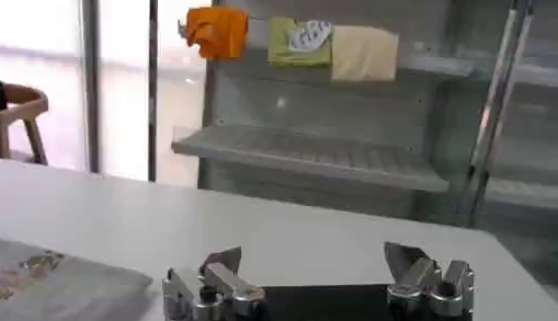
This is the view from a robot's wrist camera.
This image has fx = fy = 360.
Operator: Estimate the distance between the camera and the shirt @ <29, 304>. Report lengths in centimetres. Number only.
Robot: 33.9
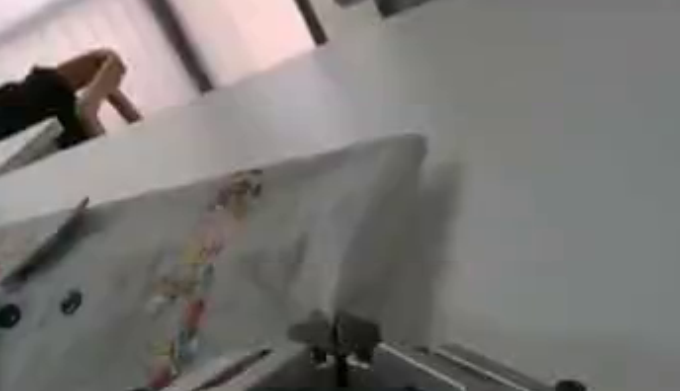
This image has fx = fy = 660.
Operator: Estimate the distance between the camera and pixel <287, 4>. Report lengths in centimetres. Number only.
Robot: 179.7
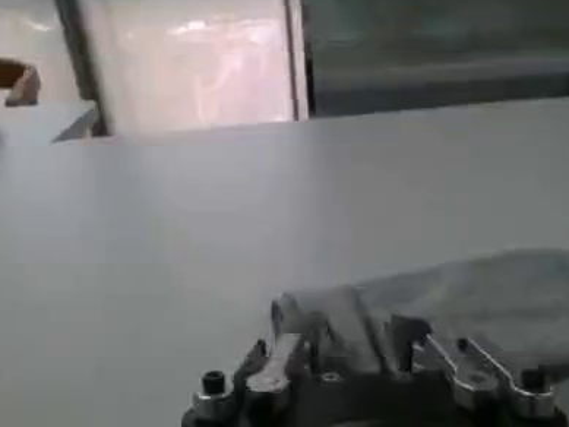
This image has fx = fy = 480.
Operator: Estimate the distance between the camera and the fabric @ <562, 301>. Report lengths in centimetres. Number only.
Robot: 25.5
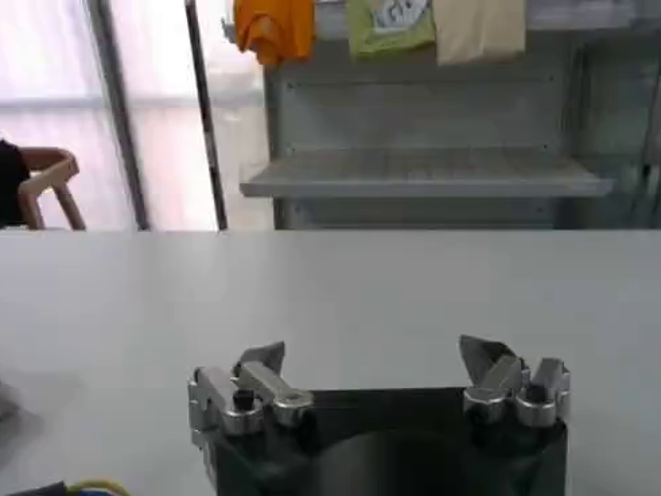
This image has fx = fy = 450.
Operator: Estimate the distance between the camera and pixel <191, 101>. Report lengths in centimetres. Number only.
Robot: 172.8
